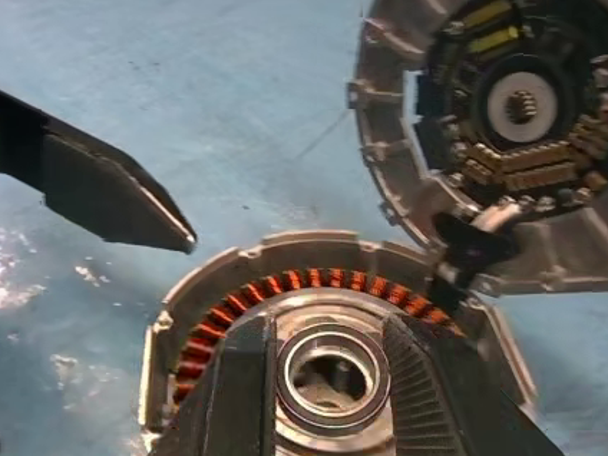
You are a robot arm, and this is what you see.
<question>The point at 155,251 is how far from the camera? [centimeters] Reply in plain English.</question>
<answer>In this image, the depth of the point at 155,251 is roughly 20.2 centimeters.</answer>
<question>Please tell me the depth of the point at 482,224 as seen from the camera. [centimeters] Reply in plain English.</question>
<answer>Looking through the camera, the point at 482,224 is about 14.5 centimeters away.</answer>
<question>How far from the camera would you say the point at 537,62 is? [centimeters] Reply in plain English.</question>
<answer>The z-distance from the camera to the point at 537,62 is 12.8 centimeters.</answer>
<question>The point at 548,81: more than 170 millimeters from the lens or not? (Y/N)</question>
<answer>N.</answer>
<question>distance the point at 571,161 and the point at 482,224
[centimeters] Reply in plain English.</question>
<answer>The point at 482,224 lies at a distance from the point at 571,161 of about 2.5 centimeters.</answer>
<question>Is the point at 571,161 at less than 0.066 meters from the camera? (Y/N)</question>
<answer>N.</answer>
